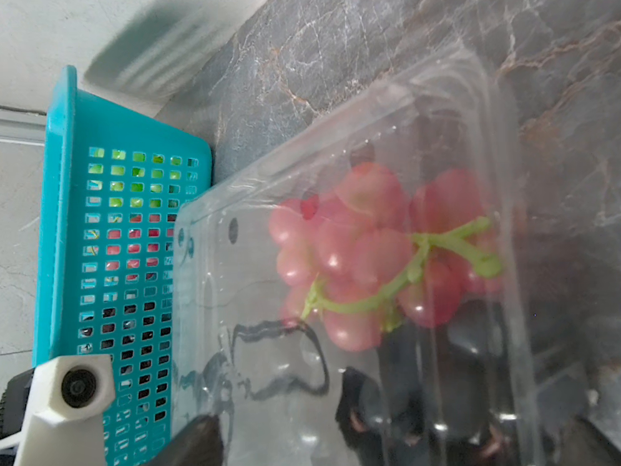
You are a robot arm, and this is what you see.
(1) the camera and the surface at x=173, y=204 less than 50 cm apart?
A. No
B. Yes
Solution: B
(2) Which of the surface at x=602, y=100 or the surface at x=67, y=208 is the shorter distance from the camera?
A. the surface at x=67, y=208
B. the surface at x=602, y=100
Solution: B
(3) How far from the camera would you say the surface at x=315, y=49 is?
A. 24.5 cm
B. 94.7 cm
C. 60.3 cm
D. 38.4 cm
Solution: A
